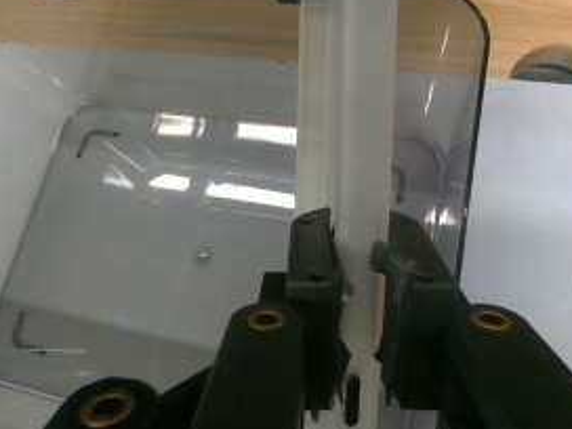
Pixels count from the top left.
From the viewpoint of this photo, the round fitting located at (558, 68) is 24.8cm away.
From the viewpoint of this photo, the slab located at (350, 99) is 8.3cm away.
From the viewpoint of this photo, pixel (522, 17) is 26.2cm away.
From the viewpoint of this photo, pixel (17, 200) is 26.3cm away.
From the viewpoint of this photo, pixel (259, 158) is 24.9cm away.
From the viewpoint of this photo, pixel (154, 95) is 27.6cm away.
